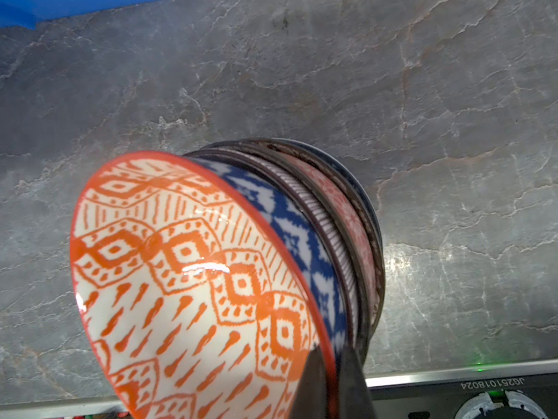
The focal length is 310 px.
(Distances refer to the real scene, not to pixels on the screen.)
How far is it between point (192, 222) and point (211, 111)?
0.341 feet

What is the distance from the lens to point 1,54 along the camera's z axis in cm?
26.1

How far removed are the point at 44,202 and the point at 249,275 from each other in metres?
0.206

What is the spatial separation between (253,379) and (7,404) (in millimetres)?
302

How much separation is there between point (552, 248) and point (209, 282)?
0.216 metres

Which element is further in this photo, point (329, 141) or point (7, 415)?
point (7, 415)

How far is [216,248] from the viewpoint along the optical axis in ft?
0.523

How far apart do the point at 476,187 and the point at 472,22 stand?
0.321 feet

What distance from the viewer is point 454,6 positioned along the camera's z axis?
0.574 feet

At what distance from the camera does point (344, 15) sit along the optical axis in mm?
193

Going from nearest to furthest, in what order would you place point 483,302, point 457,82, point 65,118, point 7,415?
point 457,82
point 483,302
point 65,118
point 7,415

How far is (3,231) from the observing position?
292mm

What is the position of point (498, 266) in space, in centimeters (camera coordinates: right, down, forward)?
(15.1, 3.7, 19.8)

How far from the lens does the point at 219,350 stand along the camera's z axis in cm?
15.9

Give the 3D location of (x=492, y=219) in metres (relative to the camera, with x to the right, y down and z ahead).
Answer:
(0.144, 0.007, 0.194)

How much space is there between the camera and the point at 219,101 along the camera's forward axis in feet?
0.740

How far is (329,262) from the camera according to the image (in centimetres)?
9.0

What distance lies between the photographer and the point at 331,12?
7.67 inches

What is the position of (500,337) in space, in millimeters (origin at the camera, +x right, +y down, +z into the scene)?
(157, 85, 208)

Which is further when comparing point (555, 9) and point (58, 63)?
point (58, 63)

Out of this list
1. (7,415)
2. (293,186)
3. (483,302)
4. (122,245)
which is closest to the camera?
(293,186)

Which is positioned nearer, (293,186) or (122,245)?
(293,186)

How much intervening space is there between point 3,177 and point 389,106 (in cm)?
29.8
